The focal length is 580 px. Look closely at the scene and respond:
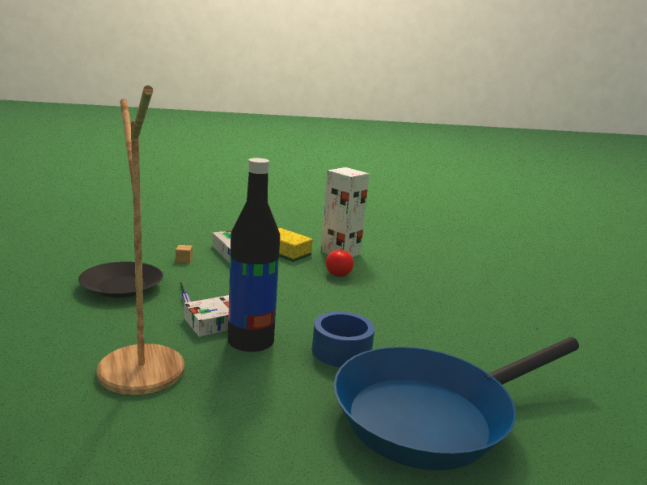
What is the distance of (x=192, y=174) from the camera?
1.988 m

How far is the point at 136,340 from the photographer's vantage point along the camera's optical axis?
3.041 ft

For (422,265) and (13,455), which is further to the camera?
(422,265)

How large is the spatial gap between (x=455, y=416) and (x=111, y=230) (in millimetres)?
953

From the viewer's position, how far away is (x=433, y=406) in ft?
2.682

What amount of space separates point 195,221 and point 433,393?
87.7cm

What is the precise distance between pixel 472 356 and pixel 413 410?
0.678 ft

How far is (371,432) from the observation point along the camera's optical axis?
68.7cm

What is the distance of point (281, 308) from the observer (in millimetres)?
1077

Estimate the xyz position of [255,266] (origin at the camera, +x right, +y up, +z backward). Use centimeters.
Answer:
(-10.2, -3.6, -87.4)

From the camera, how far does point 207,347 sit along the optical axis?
92.4cm

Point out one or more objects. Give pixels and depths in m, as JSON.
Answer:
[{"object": "box", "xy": [344, 210], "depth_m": 1.299}, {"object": "pan", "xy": [432, 402], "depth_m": 0.825}, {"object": "plate", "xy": [119, 278], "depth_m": 1.134}]

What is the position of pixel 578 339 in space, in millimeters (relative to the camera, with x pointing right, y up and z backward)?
(464, -177, -1054)

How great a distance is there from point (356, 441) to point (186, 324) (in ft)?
1.280

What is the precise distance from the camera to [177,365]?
84.4cm

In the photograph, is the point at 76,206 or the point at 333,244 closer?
the point at 333,244

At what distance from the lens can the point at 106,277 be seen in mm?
1128

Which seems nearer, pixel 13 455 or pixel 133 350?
pixel 13 455
